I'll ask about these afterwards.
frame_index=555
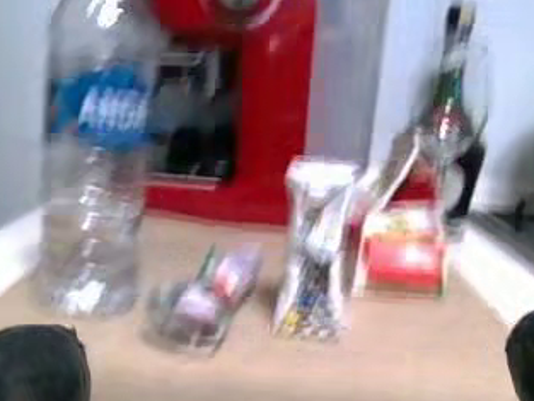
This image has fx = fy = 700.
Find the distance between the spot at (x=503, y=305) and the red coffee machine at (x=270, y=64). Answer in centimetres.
Roughly 29.8 cm.
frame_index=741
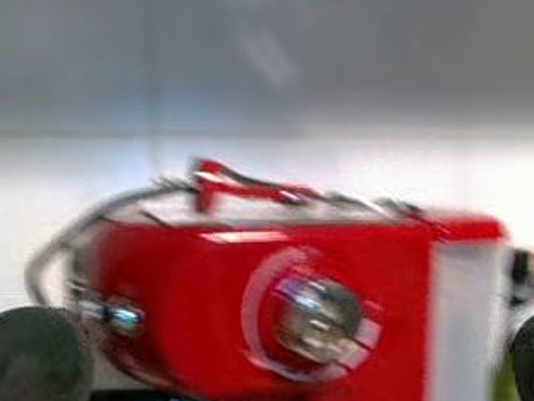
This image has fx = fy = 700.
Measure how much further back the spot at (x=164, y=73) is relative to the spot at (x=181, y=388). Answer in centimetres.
Roughly 19.7 cm.
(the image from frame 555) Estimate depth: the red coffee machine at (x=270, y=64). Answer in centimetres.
Looks like 64.3 cm.
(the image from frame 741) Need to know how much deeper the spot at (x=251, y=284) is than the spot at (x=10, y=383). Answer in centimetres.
by 28.2 cm
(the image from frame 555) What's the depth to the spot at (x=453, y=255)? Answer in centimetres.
Its depth is about 63.9 cm.
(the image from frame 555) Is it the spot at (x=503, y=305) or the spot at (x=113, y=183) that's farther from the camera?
The spot at (x=503, y=305) is more distant.
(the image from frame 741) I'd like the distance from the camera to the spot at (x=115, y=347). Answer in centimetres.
I'd estimate 37.2 cm.
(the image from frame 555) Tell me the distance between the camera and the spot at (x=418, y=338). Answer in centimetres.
It's about 40.4 cm away.
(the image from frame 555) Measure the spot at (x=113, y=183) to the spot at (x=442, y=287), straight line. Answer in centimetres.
About 23.5 cm.
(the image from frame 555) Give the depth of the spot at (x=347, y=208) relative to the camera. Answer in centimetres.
The depth is 38.7 cm.
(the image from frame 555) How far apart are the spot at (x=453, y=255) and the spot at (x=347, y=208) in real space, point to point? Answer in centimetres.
~28.5 cm
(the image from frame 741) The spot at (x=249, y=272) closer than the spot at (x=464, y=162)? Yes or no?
yes
